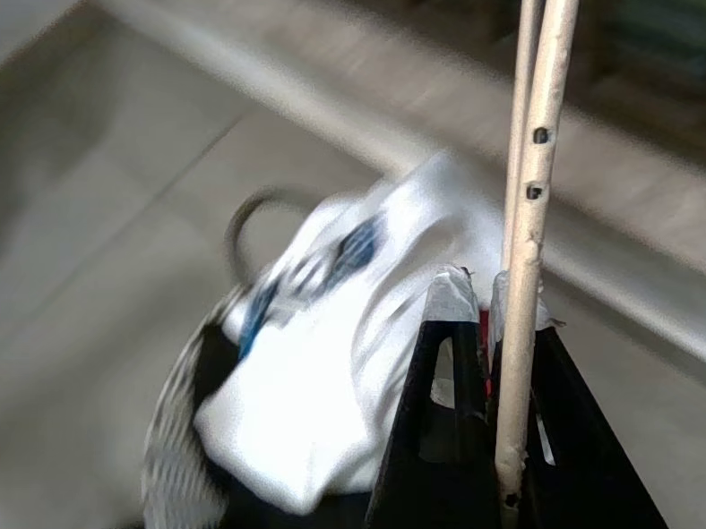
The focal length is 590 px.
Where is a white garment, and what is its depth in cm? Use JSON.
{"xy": [293, 423], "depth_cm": 40.6}
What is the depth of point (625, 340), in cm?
80.4
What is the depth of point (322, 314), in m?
0.400
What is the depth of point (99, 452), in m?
0.917
